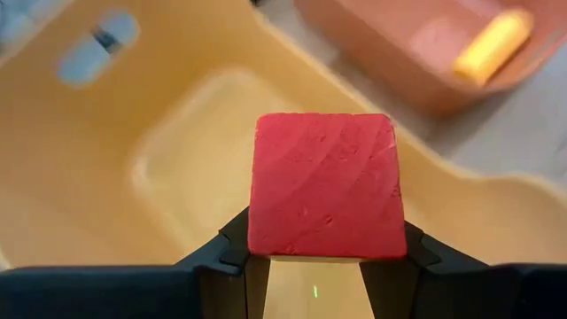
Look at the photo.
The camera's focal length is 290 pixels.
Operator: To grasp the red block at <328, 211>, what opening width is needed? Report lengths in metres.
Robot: 0.034 metres
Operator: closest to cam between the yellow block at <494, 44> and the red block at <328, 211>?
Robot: The red block
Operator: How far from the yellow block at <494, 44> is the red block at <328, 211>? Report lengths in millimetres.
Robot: 221 millimetres
